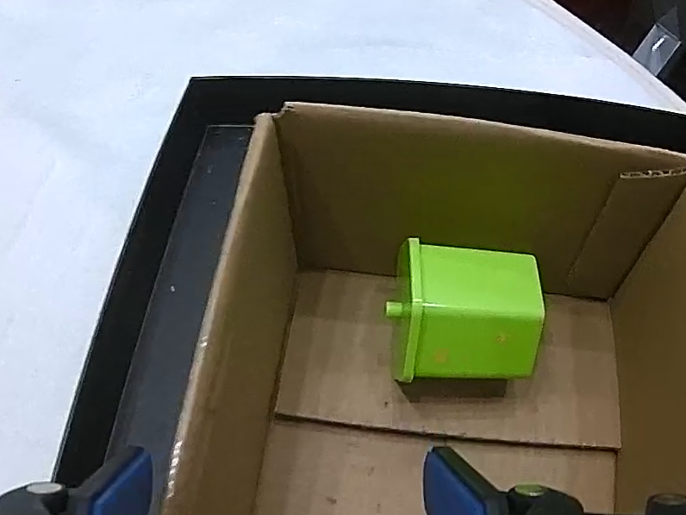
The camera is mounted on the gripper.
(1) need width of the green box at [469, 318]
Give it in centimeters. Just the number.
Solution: 6.0
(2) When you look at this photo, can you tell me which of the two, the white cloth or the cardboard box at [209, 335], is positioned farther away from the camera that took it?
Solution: white cloth
